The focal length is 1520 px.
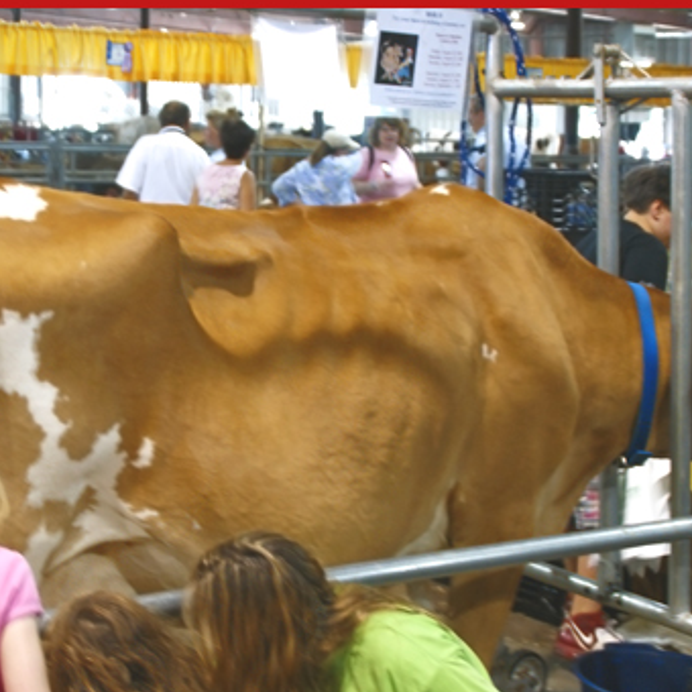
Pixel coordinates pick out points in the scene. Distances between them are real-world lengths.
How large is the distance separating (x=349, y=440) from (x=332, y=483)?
112 millimetres

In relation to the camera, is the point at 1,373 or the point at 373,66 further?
the point at 373,66

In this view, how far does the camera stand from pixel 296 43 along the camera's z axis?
12.8m

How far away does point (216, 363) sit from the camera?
353 centimetres

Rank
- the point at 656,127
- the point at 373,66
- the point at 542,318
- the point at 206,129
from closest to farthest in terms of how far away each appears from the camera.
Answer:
the point at 542,318 → the point at 373,66 → the point at 206,129 → the point at 656,127

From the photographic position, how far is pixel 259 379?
3.60 m

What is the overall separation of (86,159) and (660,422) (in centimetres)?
1460

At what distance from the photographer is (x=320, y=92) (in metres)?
12.4

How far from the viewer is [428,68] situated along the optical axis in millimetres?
5960

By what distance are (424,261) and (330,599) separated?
1488 mm

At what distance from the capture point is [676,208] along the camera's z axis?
4220 mm

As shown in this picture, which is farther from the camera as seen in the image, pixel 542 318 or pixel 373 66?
pixel 373 66

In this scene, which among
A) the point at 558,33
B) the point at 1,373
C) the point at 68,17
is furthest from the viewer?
the point at 558,33

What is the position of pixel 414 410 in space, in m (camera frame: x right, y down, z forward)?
(0.17, 0.16, 3.81)

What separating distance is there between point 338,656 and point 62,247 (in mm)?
1144

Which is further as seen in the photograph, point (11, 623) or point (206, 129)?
point (206, 129)

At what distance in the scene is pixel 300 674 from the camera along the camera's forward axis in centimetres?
267

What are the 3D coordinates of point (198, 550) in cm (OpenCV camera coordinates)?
(-34, 47, 350)

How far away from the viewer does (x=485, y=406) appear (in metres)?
4.03

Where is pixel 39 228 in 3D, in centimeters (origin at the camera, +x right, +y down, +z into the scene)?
(-67, -26, 334)

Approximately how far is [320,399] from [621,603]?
1.43 meters

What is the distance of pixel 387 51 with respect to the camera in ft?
19.5

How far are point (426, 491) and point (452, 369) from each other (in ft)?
1.05
